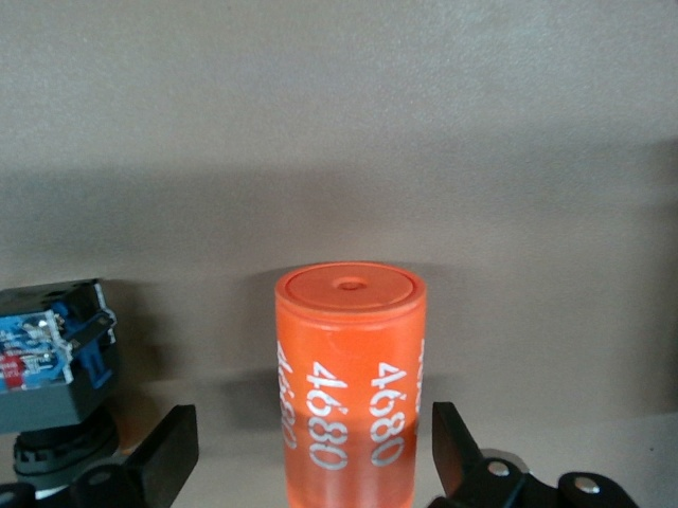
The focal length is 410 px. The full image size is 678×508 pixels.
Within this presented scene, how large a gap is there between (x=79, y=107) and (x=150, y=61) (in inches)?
1.04

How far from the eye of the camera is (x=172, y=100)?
127mm

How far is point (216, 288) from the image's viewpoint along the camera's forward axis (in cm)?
14.6

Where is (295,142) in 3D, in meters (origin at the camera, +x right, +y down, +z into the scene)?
(-0.015, -0.038, 0.133)

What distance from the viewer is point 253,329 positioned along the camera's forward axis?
0.152 metres

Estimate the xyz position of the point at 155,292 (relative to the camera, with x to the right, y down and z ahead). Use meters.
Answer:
(-0.066, 0.012, 0.145)

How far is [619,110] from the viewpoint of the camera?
137 mm

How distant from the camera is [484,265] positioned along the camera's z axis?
150 millimetres

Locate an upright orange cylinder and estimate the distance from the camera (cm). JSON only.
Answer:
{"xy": [350, 359], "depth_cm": 10.6}

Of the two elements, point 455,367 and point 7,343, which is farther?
point 455,367

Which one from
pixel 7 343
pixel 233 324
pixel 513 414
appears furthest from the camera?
pixel 513 414

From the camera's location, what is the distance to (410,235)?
14.5 cm

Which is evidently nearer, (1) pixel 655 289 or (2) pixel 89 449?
(2) pixel 89 449

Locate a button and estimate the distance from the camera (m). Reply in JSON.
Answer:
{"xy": [51, 365], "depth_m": 0.122}

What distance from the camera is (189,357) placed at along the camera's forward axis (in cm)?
15.3

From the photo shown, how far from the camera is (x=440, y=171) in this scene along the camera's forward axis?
139mm

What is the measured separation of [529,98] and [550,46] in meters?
0.017

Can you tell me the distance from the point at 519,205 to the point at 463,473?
0.089 m

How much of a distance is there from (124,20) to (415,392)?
0.139 m
